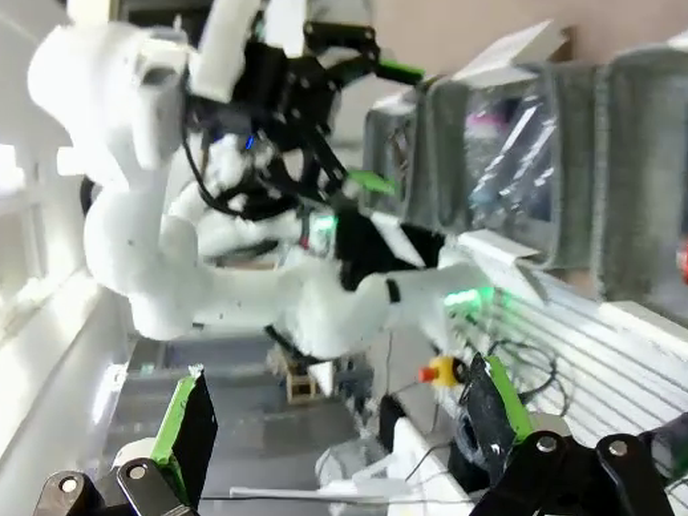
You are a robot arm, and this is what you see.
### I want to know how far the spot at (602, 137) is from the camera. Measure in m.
About 0.365 meters from the camera.

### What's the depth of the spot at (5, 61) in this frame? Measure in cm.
Looks like 238.6 centimeters.

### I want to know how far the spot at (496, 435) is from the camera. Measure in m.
Its depth is about 0.121 meters.

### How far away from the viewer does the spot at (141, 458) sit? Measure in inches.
It's about 4.0 inches away.

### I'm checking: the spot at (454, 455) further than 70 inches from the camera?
No.

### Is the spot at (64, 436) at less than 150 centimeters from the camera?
No.

